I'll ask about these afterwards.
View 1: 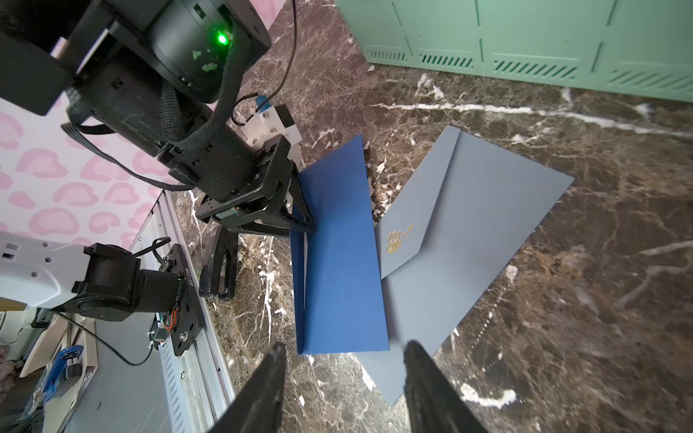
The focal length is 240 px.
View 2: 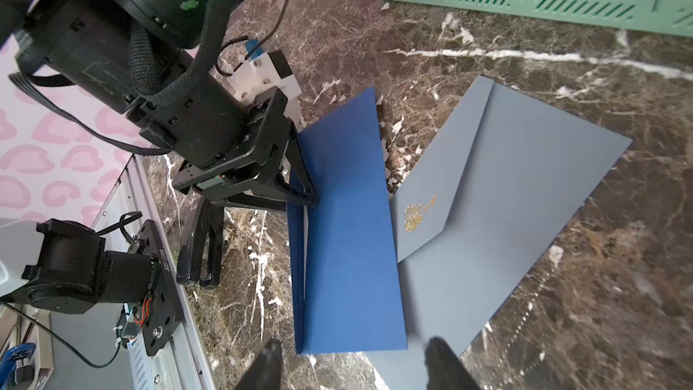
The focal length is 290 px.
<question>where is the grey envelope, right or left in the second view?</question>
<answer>right</answer>
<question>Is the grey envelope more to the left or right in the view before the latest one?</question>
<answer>right</answer>
